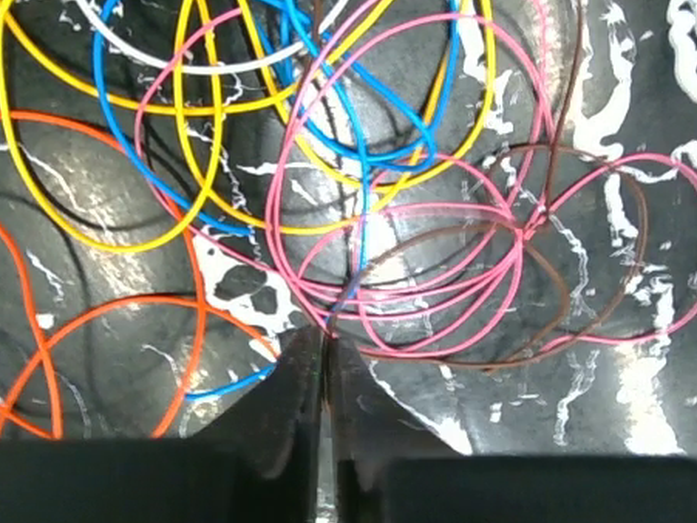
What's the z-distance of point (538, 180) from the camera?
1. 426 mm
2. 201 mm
2. 201 mm
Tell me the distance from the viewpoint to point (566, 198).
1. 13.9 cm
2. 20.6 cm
2. 20.6 cm
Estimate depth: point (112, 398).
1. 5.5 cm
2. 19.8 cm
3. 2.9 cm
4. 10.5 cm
2. 19.8 cm
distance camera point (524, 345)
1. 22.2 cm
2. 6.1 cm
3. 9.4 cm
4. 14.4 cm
1. 22.2 cm
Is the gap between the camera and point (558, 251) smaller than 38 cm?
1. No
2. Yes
2. Yes
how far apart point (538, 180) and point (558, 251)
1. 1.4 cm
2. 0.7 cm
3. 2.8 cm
3. 2.8 cm
